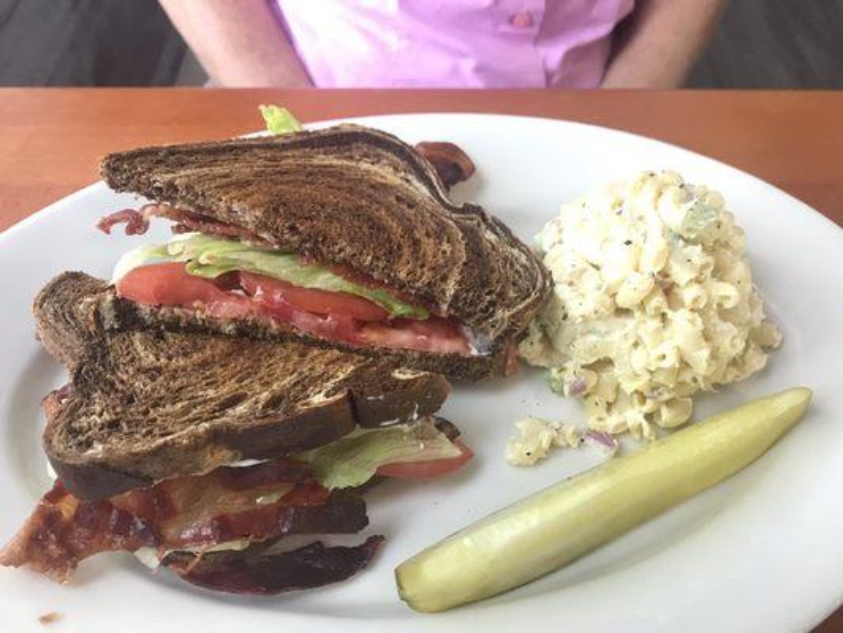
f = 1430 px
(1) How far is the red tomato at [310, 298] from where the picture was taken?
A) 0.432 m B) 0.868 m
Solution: A
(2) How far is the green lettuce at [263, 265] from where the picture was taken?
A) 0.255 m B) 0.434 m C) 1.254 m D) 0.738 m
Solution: B
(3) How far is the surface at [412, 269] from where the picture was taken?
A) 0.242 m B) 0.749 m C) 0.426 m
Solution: C
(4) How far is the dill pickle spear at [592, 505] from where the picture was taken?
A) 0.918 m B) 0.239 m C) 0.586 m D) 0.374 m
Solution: D
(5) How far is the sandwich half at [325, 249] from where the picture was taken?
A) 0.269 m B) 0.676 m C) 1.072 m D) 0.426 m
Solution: D
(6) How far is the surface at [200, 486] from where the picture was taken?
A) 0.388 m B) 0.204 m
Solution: A
